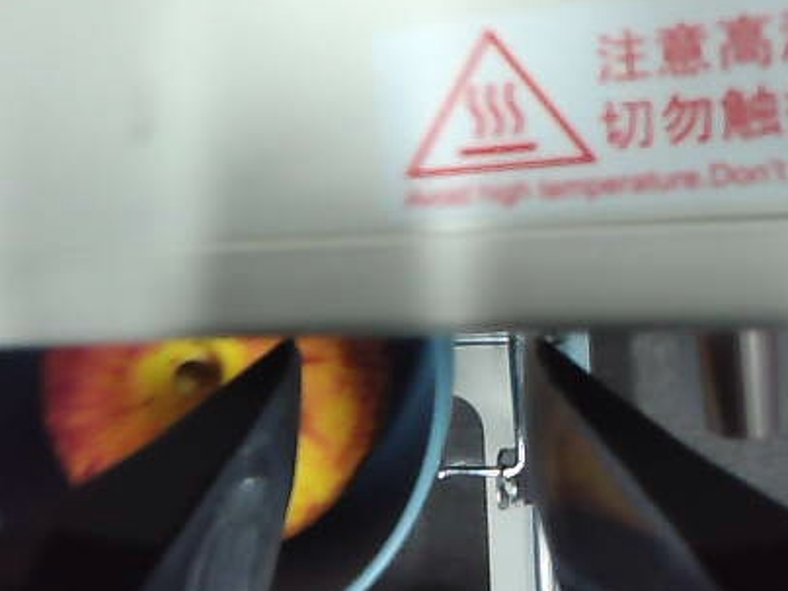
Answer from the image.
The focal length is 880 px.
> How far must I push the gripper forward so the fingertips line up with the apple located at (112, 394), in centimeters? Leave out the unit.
3.3
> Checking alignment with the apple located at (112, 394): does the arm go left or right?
left
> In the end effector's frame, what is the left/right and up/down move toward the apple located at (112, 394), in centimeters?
left: 6.1, down: 2.8
